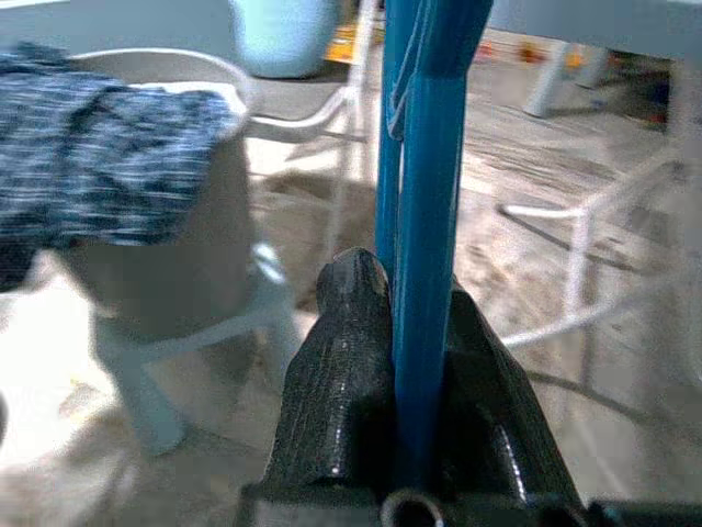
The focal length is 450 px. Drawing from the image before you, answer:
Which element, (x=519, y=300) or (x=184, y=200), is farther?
(x=519, y=300)

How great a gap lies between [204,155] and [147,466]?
0.62 metres

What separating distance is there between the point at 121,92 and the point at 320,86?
50.2 cm

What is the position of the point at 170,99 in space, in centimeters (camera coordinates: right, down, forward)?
(-20.7, -18.4, 51.3)

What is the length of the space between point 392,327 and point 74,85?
19.49 inches

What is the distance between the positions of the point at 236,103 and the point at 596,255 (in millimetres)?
1013

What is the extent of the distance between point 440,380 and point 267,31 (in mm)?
966

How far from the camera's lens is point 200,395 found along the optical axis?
864mm

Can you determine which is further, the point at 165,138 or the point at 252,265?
the point at 252,265

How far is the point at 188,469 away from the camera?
784mm

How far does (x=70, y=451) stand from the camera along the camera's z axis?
0.79m

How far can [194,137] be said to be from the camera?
428 mm

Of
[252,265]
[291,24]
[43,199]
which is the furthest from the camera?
[291,24]

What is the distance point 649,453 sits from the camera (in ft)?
2.67

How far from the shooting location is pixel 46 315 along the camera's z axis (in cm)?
97.2

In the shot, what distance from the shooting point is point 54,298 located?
1.01 meters

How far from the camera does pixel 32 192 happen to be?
35.2 centimetres

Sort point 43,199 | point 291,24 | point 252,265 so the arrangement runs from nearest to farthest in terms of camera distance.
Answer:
point 43,199 < point 252,265 < point 291,24

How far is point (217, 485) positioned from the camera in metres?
0.77

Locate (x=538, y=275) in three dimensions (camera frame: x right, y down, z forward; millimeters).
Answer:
(460, 38, 1100)

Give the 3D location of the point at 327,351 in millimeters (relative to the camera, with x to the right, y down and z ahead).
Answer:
(-3, 13, 62)

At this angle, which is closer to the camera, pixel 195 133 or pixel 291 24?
pixel 195 133

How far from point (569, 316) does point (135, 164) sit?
871mm
